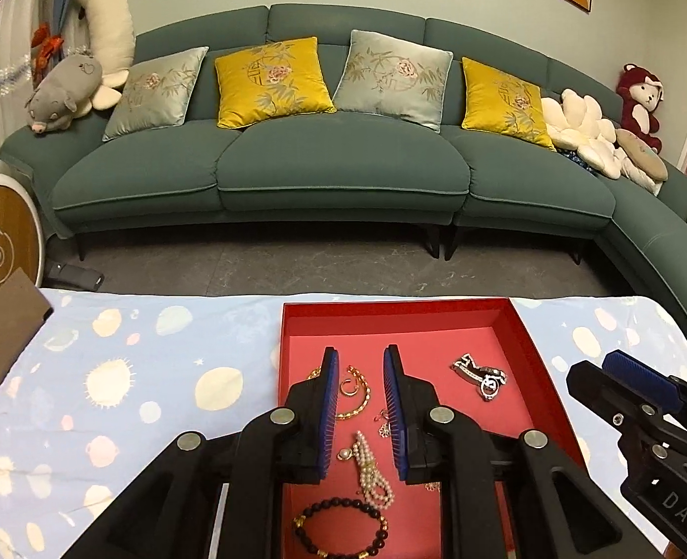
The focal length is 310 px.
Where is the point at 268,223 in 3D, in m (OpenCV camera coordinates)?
(-0.291, -0.214, 1.152)

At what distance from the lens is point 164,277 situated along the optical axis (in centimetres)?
91.7

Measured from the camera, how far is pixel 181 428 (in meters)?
0.226

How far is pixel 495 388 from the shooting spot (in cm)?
26.4

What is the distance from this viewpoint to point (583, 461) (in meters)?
0.161

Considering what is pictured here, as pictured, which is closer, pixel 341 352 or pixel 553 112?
pixel 341 352

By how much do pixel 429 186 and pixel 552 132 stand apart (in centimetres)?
78.5

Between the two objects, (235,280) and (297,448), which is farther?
(235,280)

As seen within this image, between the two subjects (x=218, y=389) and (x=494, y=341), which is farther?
(x=494, y=341)

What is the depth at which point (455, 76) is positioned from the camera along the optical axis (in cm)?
103.3

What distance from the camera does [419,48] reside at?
0.932 metres

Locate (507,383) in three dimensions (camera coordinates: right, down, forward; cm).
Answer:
(16.8, 10.9, 27.4)

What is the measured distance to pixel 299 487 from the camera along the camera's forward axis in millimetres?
200

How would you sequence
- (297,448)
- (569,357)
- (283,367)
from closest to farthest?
(297,448)
(283,367)
(569,357)

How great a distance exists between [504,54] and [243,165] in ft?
4.321

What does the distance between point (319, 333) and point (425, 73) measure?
1085mm

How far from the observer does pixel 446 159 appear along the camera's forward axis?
80.0 centimetres

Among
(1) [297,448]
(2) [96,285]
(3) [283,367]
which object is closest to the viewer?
(1) [297,448]

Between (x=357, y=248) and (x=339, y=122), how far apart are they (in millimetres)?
435

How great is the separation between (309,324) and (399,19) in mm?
1415

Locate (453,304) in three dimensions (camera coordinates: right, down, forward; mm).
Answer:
(112, 25, 300)

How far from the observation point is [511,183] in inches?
30.93

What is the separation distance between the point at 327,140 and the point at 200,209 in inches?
16.01
